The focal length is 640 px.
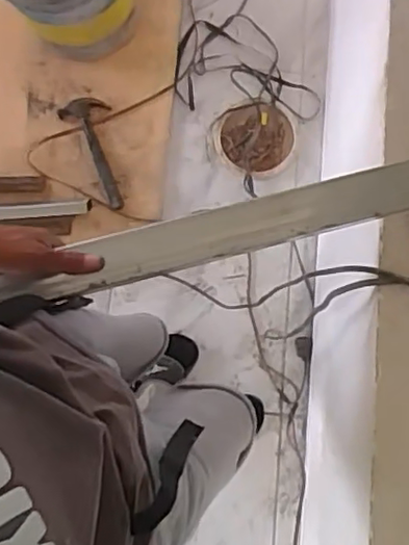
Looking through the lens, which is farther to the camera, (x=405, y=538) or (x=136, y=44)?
(x=136, y=44)

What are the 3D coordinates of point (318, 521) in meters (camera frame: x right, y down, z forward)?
(0.199, 0.418, 1.124)

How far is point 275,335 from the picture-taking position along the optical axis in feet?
4.553

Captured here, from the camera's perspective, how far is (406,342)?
656 mm

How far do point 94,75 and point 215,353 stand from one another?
70.3 cm

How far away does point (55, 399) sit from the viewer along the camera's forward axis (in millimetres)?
461

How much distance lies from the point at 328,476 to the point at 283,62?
0.915 metres

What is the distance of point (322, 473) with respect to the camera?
1.130m

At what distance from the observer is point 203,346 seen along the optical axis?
1395mm

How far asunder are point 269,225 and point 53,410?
287 mm

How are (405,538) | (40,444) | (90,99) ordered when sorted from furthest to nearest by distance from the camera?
(90,99) → (405,538) → (40,444)

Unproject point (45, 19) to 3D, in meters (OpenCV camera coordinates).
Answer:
(-0.323, -0.522, 1.290)

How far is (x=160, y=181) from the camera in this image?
145.2 centimetres

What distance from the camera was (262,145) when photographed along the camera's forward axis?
143.1 centimetres

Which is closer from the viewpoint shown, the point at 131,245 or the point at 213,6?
the point at 131,245

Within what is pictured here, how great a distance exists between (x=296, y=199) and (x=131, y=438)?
0.274 meters

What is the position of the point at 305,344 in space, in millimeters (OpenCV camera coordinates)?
(218, 148, 1361)

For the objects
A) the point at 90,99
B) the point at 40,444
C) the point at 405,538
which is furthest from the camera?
the point at 90,99

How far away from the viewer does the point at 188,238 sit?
0.650 m

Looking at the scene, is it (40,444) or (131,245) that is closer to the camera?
(40,444)

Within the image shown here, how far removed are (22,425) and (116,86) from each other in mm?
1188

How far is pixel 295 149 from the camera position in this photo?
1.430 metres

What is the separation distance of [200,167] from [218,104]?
0.527 ft
